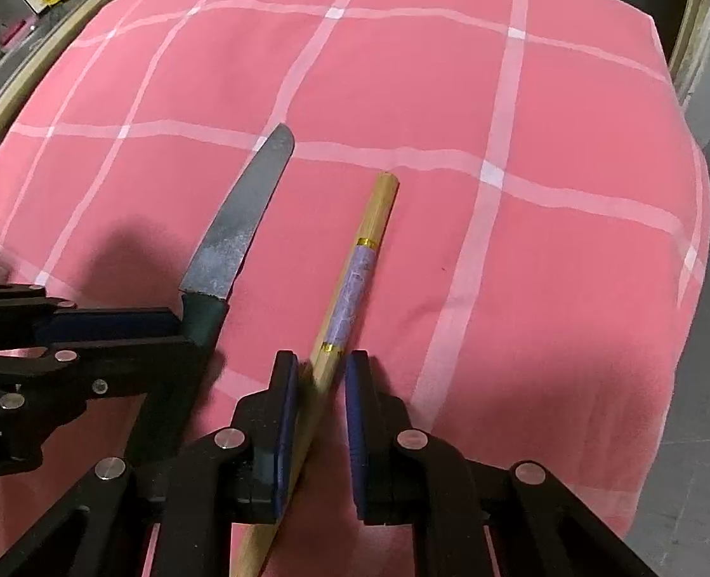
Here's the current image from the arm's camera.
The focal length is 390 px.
The surface at <611, 296> vs the surface at <72, 102>, which is nearer the lens?
a: the surface at <611, 296>
b: the surface at <72, 102>
Answer: a
Is the surface at <433, 193> more in the foreground than the surface at <281, 382>?
a: No
b: Yes
Answer: a
How distant is the surface at <611, 296> from the surface at <586, 450>?
a: 17 centimetres
b: 5 centimetres
c: 12 centimetres
d: 8 centimetres
Answer: b
Along the viewing direction, how far away is the surface at <441, 421>?
a: 19 centimetres
b: 11 centimetres
Answer: b
